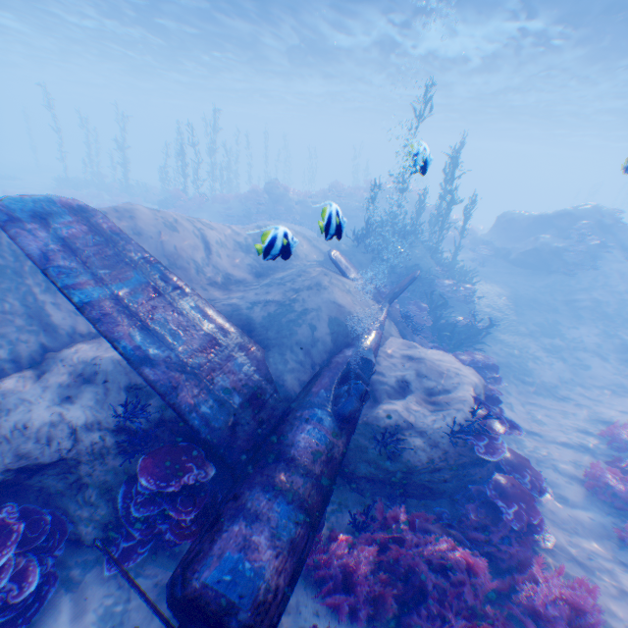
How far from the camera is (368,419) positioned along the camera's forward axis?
686 cm

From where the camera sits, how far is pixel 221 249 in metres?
10.6

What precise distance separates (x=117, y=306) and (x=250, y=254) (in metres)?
6.29

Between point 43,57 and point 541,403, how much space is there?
57.7 metres

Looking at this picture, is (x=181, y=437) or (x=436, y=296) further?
(x=436, y=296)

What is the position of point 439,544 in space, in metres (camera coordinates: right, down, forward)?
(2.02, 3.72, 5.08)

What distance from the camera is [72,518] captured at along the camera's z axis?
15.6ft

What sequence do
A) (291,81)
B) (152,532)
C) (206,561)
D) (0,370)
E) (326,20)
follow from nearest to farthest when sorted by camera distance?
(206,561) → (152,532) → (0,370) → (326,20) → (291,81)

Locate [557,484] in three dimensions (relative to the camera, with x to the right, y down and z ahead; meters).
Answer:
(6.32, 4.41, 8.13)

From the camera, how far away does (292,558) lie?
13.1ft

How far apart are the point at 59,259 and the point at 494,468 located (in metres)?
9.76

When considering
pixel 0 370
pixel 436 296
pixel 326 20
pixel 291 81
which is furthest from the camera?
pixel 291 81

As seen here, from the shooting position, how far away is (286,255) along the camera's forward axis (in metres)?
4.59

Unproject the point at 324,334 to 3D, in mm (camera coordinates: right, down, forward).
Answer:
(261, 510, 7961)

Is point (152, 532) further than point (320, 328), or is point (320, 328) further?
point (320, 328)

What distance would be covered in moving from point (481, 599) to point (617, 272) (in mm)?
18444

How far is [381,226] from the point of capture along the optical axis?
15500 millimetres

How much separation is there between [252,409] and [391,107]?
149ft

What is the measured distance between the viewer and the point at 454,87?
1116 inches

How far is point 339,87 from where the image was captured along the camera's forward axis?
3350cm

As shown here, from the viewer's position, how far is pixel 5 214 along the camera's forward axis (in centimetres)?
498

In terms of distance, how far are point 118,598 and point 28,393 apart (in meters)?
3.44
